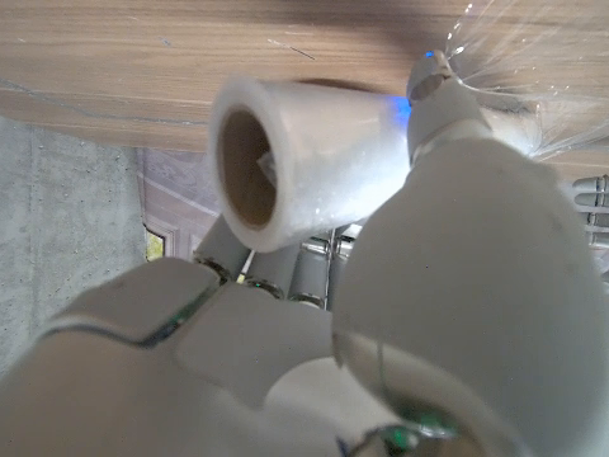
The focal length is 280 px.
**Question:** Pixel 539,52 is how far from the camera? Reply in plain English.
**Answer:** Pixel 539,52 sits about 17.7cm away.

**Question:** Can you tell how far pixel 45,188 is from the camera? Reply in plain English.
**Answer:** It's roughly 64.3cm from the lens.

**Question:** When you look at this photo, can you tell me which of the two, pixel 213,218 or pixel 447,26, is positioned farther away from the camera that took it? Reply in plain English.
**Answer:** Pixel 213,218 is the more distant one.

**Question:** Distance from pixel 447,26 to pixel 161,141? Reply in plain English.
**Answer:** About 61.2cm.

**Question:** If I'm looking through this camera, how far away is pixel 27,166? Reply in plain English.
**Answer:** Looks like 61.0cm.

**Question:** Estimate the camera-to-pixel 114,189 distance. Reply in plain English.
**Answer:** About 80.7cm from the camera.

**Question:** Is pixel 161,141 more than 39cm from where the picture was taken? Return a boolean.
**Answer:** true

